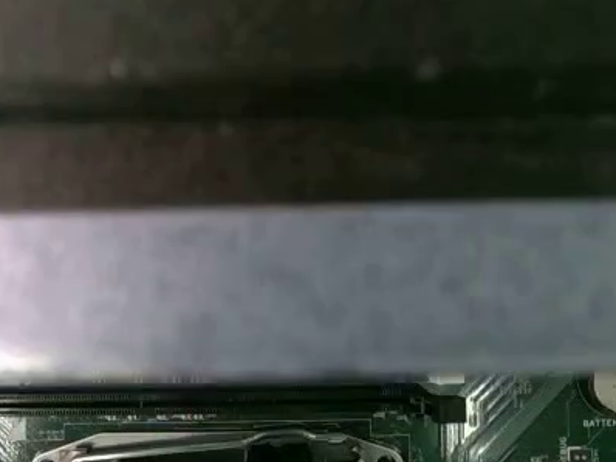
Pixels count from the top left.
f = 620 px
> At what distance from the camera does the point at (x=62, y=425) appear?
Estimated at 0.164 meters.
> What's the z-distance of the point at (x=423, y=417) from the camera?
Estimated at 0.175 meters.
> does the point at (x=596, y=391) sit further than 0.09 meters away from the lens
yep
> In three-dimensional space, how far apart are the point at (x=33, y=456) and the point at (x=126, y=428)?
About 0.027 meters.
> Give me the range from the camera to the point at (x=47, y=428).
Looks like 0.164 meters.
